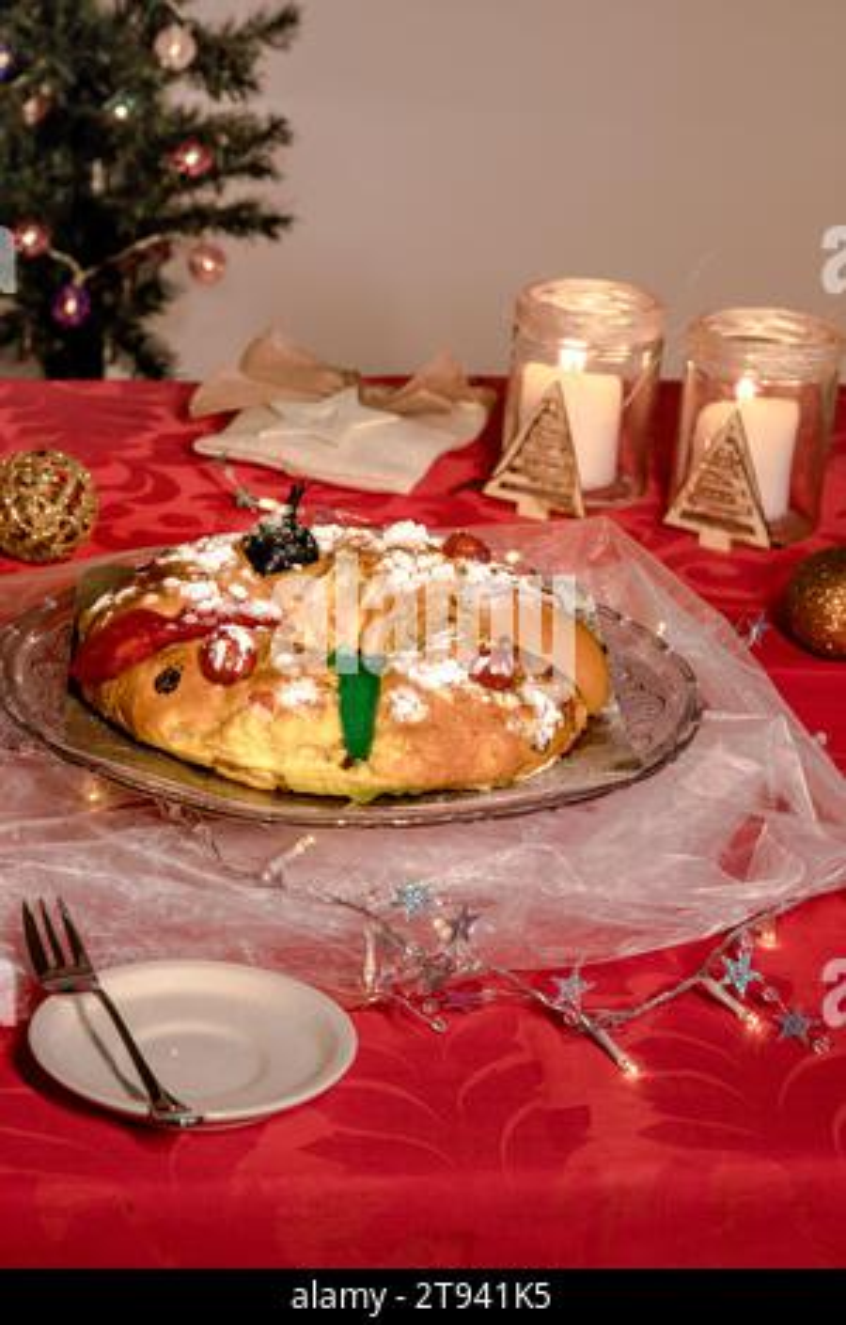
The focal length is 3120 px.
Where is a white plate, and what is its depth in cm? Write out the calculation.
Location: (198, 1038)
Opposite edges: (29, 1036), (356, 1044)
Size in pixels = sqrt((356 - 29)**2 + (1044 - 1036)**2) = 327 px
Physical size ~ 14.7 cm
Distance = focal length * physical size / size in pixels = 3120 * 14.7 / 327 = 140.3 cm
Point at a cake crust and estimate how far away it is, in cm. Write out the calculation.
Location: (289, 675)
Opposite edges: (80, 646), (604, 692)
Size in pixels = sqrt((604 - 80)**2 + (692 - 646)**2) = 526 px
Physical size ~ 27.1 cm
Distance = focal length * physical size / size in pixels = 3120 * 27.1 / 526 = 160.7 cm
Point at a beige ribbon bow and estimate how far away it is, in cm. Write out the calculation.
Location: (322, 379)
Opposite edges: (198, 387), (492, 390)
Size in pixels = sqrt((492 - 198)**2 + (390 - 387)**2) = 294 px
Physical size ~ 22.3 cm
Distance = focal length * physical size / size in pixels = 3120 * 22.3 / 294 = 236.7 cm
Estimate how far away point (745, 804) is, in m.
1.657
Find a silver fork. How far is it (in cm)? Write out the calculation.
Location: (86, 979)
Opposite edges: (23, 903), (184, 1126)
Size in pixels = sqrt((184 - 23)**2 + (1126 - 903)**2) = 275 px
Physical size ~ 12.6 cm
Distance = focal length * physical size / size in pixels = 3120 * 12.6 / 275 = 143.0 cm
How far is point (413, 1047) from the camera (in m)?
1.442
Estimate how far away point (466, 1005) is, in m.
1.471
